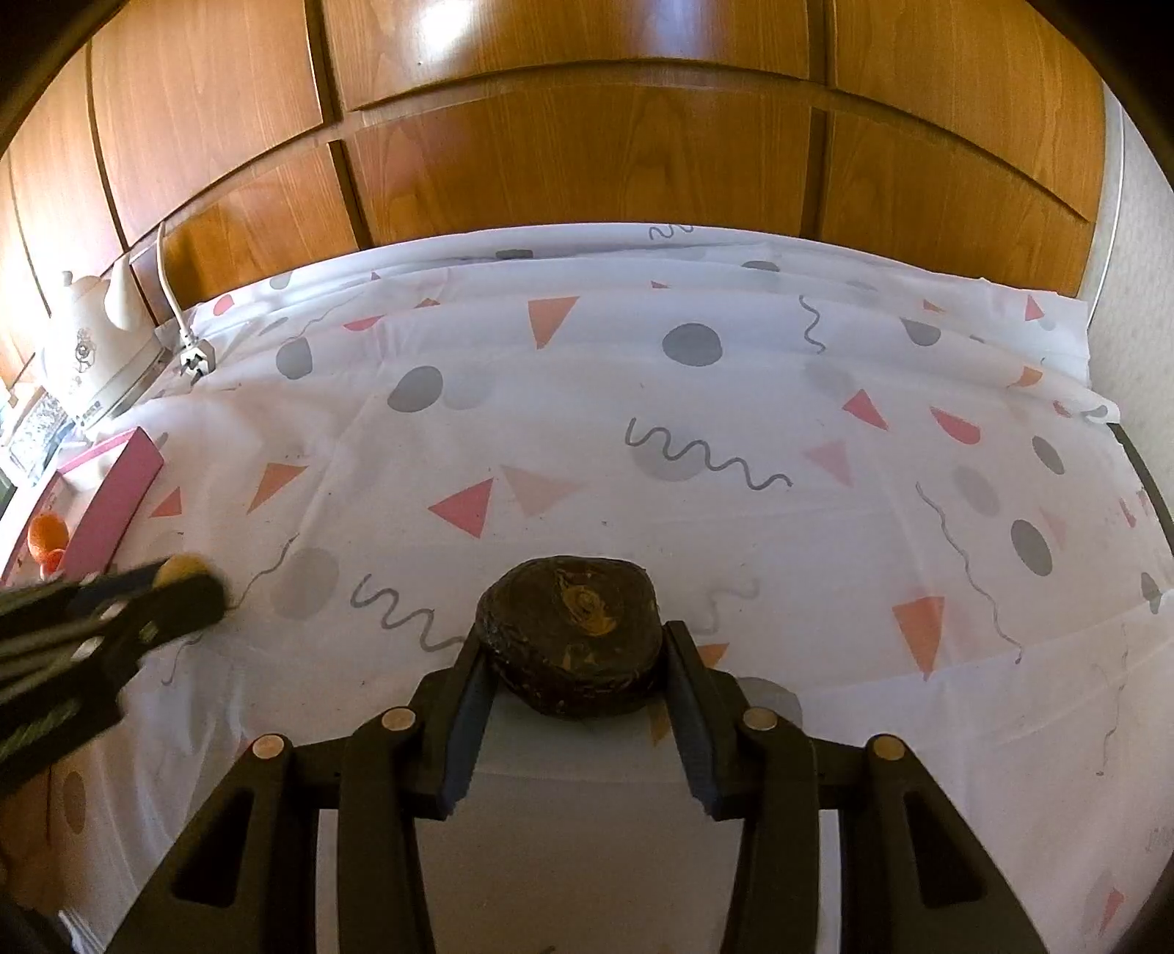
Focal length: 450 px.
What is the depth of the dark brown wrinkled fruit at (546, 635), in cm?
10.8
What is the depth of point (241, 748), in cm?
10.0
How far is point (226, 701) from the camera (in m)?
0.110
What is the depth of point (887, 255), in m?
0.272
